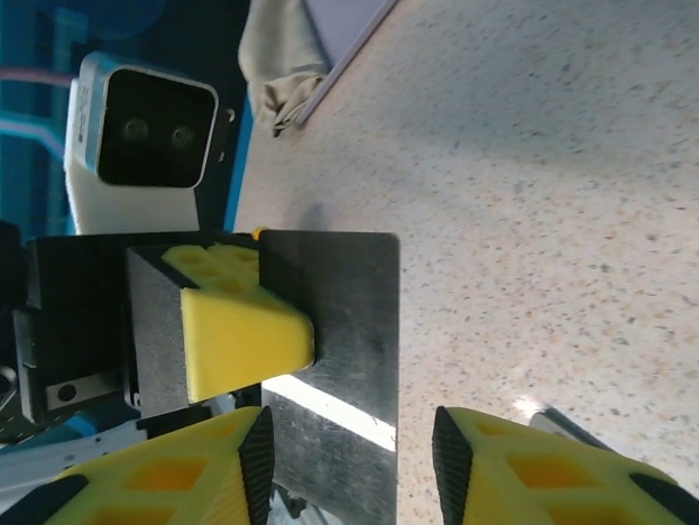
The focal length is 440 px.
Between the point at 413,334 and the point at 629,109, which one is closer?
the point at 629,109

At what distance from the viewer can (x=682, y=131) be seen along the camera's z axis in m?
0.206

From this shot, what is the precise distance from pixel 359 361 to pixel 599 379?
0.579 feet

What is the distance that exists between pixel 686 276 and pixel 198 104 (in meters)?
0.227

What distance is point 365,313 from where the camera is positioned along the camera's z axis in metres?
0.116

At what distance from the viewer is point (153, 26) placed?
0.586 m

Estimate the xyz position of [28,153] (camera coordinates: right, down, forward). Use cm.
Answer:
(-41.7, -14.2, 56.4)

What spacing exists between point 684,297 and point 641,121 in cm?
9.0

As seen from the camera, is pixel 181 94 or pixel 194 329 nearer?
pixel 194 329

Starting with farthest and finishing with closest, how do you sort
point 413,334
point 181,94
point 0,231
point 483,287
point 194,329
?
1. point 413,334
2. point 483,287
3. point 0,231
4. point 181,94
5. point 194,329

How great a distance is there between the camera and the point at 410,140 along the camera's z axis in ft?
1.179

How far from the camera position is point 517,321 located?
0.897 ft

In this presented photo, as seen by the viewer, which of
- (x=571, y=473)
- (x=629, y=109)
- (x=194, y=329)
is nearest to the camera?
(x=571, y=473)

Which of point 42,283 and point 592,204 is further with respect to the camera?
point 592,204

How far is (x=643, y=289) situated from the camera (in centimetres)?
21.7

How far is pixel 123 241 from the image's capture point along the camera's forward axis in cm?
16.1

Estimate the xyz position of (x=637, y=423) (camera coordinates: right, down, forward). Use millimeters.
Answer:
(144, 80, 217)

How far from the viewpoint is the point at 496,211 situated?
0.290 metres

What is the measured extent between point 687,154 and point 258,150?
1.662ft

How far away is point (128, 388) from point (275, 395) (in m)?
0.062

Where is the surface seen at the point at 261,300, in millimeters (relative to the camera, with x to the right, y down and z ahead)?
(-26, 11, 130)

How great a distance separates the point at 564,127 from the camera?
0.253 meters

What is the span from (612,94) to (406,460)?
0.289 meters
